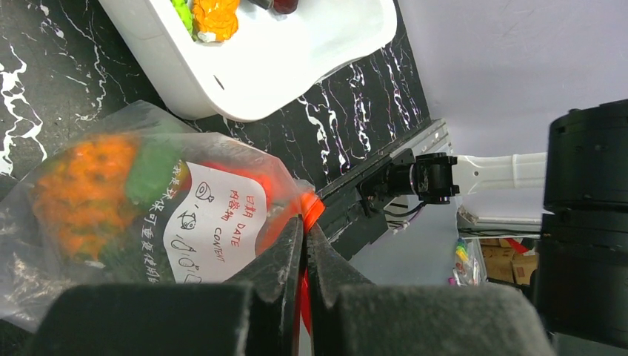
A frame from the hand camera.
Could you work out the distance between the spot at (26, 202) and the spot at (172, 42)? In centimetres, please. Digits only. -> 18.5
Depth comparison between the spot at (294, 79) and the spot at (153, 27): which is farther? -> spot at (294, 79)
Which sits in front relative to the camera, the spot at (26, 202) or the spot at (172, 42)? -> spot at (172, 42)
